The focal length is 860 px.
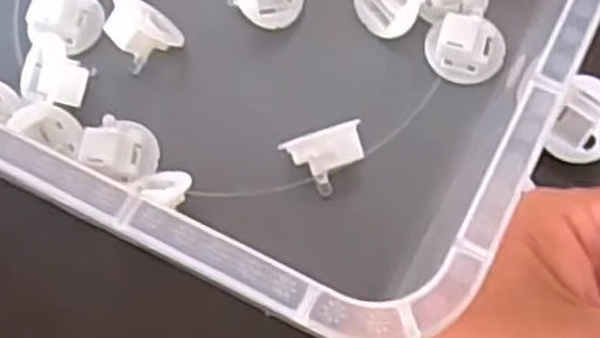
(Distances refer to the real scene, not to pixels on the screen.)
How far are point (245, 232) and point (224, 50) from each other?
0.085m

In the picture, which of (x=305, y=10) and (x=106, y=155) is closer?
(x=106, y=155)

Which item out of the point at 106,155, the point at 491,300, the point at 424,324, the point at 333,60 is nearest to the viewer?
the point at 424,324

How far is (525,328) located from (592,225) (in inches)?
1.48

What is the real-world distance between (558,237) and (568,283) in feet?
0.041

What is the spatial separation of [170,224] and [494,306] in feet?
0.275

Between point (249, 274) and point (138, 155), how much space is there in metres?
0.177

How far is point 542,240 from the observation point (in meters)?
0.225

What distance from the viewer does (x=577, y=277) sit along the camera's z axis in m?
0.221

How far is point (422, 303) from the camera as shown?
17.4 centimetres

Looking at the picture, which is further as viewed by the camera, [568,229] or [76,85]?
[76,85]

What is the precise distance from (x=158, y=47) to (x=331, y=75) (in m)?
0.075

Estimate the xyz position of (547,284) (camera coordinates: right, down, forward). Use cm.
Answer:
(6.3, 2.9, 21.7)

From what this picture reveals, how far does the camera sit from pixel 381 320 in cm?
17.2

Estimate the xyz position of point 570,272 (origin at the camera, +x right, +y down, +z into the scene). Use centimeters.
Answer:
(7.0, 2.7, 22.1)

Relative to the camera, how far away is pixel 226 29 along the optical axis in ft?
1.242

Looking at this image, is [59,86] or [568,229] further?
[59,86]

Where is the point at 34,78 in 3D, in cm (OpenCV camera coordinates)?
(-11.0, -3.7, 35.9)

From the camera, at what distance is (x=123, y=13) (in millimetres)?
362

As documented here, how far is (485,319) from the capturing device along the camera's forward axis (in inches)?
8.28

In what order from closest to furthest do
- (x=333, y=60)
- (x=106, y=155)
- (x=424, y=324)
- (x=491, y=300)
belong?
(x=424, y=324) < (x=491, y=300) < (x=106, y=155) < (x=333, y=60)

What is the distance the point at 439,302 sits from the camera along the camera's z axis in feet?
0.573

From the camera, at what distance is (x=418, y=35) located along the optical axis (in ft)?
1.201
